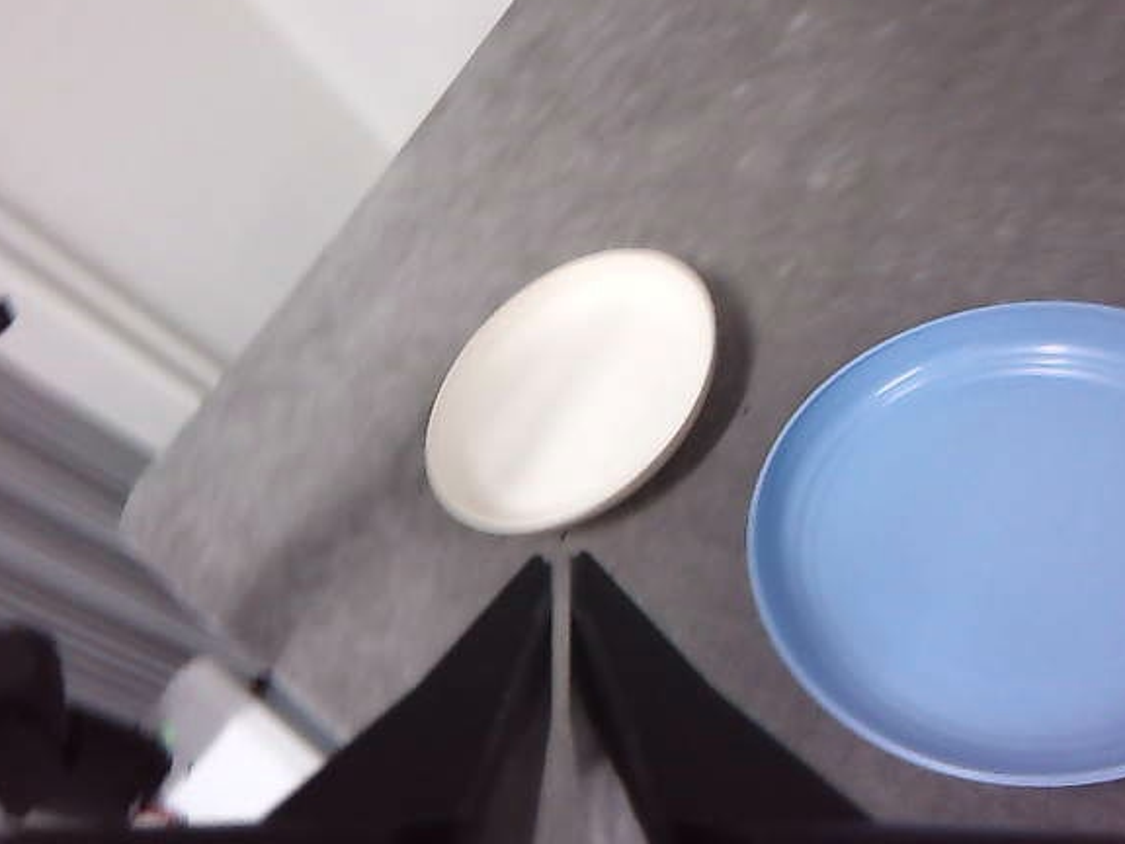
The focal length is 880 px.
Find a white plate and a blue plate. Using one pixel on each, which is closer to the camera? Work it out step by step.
White plate: at (573, 393), depth ≈ 54.0 cm
Blue plate: at (959, 506), depth ≈ 36.4 cm
Comparison: 36.4 < 54.0
Closer to the camera: blue plate
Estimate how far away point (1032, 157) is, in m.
0.454
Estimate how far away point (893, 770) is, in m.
0.328
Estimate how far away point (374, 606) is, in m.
0.535
